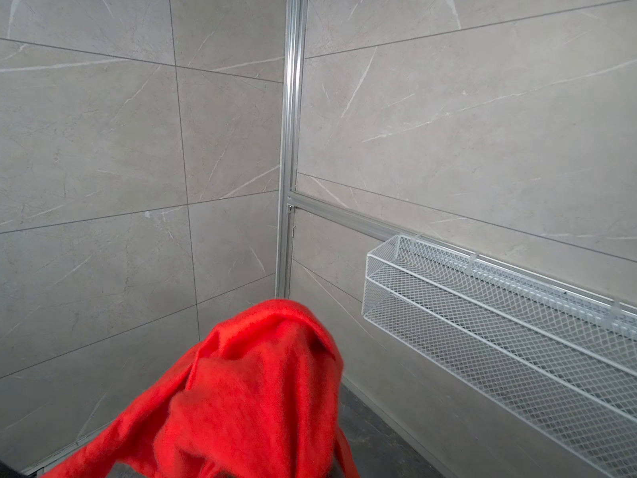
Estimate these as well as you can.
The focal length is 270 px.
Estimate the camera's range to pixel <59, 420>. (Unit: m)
0.504 m.
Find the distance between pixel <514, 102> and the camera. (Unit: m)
0.409 m.
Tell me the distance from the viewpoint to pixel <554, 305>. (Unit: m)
0.411 m.
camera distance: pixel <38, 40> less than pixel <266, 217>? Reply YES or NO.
YES.
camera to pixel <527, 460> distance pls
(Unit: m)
0.500 m.
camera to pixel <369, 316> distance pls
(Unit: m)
0.525 m.
